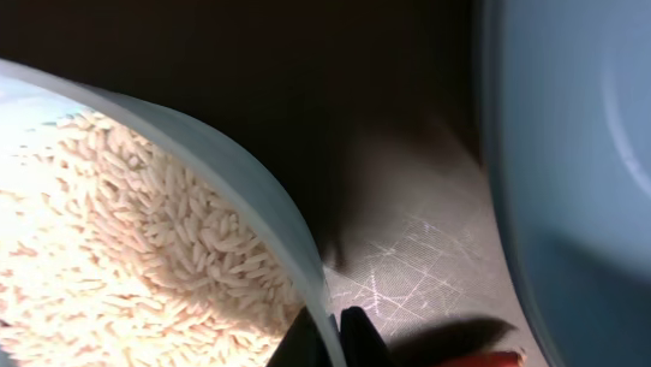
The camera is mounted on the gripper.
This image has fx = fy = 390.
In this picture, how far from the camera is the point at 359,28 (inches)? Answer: It's roughly 3.5 in from the lens.
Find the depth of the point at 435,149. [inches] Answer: It's roughly 3.9 in from the lens.
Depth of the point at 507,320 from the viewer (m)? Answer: The depth is 0.114 m.
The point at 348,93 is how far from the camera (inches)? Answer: 3.7 in, roughly.
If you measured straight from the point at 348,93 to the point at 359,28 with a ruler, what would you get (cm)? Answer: About 1.5 cm, straight-line.
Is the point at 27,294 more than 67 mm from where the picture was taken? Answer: yes
